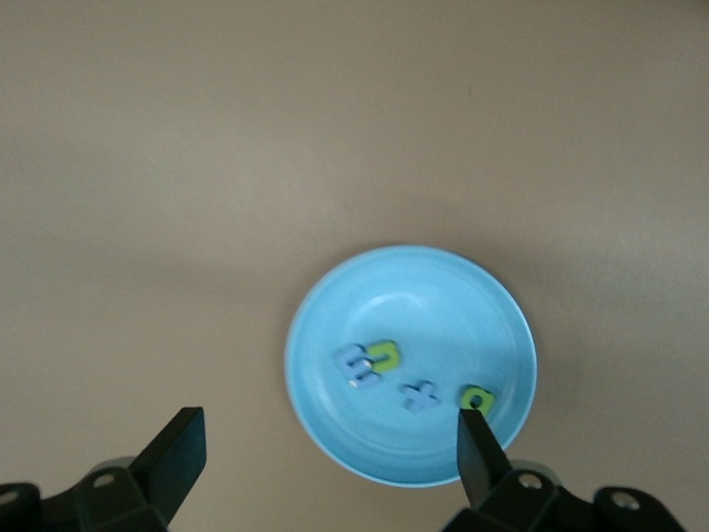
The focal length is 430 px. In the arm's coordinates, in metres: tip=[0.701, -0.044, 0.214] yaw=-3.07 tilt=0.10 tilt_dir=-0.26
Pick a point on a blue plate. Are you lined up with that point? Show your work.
Blue plate: pixel (459, 329)
Going straight down, the gripper lands at: (368, 331)
Error right in the picture ≈ 0.075 m
Error up in the picture ≈ 0.002 m
Picture right, in the arm's axes = (cos(yaw), sin(yaw)) = (cos(-3.07), sin(-3.07)) = (-0.997, -0.072)
Picture up, in the arm's axes = (-sin(yaw), cos(yaw)) = (0.072, -0.997)
Move = error right · picture right + error up · picture up = 0.075 · (-0.997, -0.072) + 0.002 · (0.072, -0.997) = (-0.075, -0.007) m
Target = tip + move = (0.701, -0.044) + (-0.075, -0.007) = (0.626, -0.051) m
Length of the move = √((-0.075)² + (-0.007)²) = 0.075 m
Lined up (within 0.02 m)? 0.075 ≥ 0.02, so no
